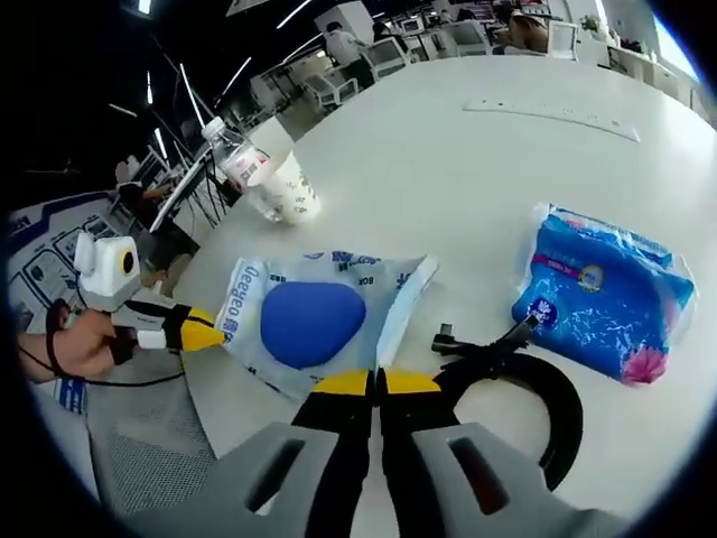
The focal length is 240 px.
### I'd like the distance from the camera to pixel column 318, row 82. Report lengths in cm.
Depth: 234.8 cm.

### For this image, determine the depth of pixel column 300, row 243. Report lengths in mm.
About 266 mm from the camera.

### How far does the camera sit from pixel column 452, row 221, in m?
I'd say 0.188 m.

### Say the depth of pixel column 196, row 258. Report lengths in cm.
It's 44.6 cm away.

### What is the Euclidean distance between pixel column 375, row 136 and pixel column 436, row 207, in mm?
About 226 mm apart.

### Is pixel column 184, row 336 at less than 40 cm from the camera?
yes

